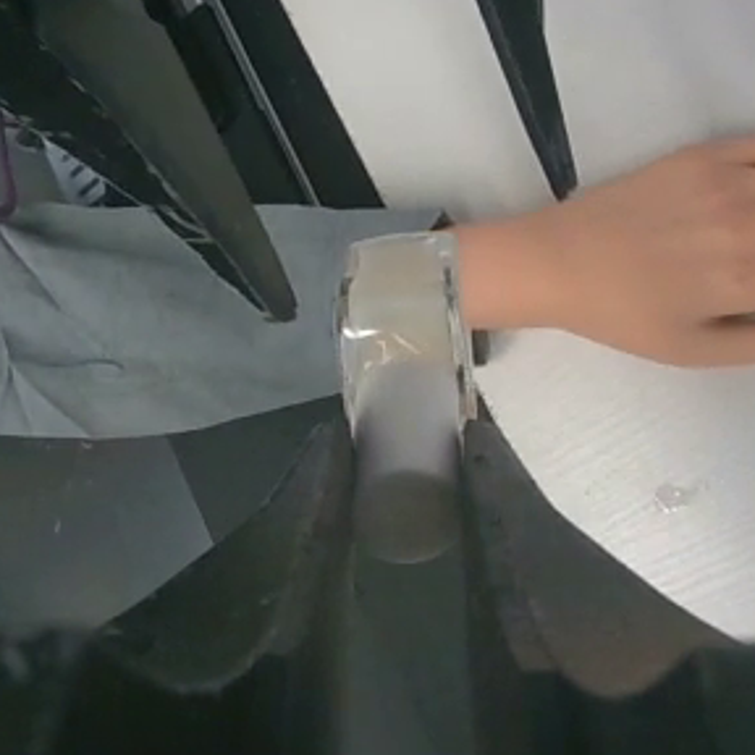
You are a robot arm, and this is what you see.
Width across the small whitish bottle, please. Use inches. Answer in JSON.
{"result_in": 0.8}
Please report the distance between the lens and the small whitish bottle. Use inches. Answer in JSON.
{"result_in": 6.3}
